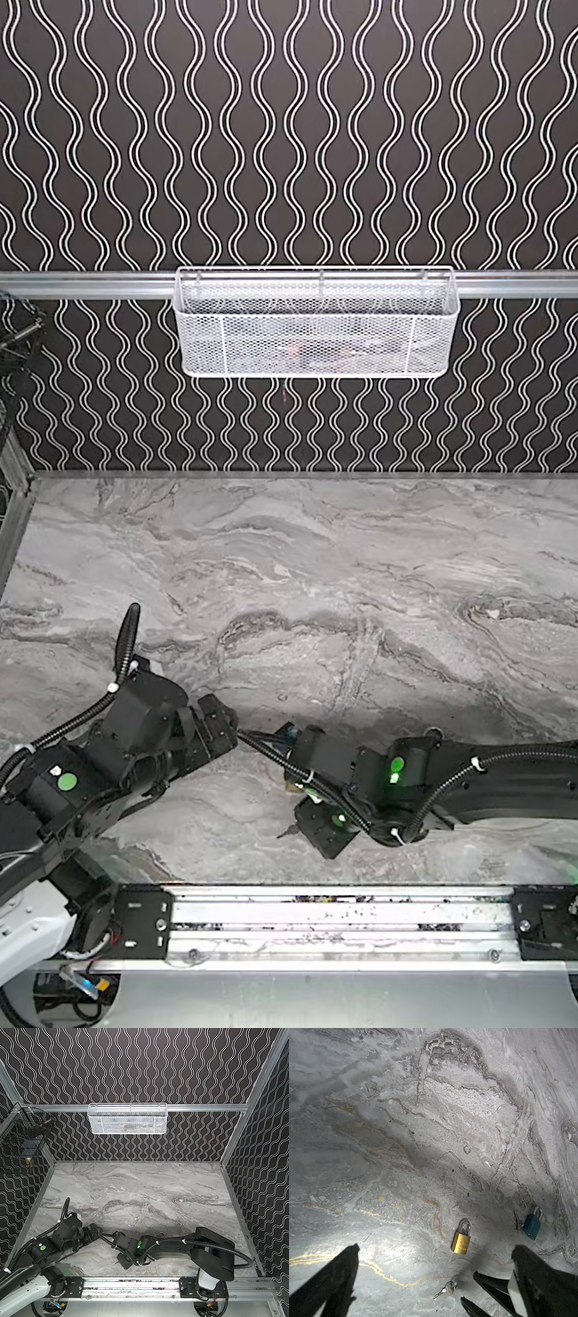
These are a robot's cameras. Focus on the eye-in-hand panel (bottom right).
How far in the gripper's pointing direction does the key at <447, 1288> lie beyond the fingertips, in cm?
Looks like 6.7 centimetres.

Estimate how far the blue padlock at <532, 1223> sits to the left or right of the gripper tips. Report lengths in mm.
192 millimetres right, roughly.

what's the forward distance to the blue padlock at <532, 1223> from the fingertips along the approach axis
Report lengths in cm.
About 17.1 centimetres.

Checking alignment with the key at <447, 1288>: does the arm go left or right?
Right, no doubt.

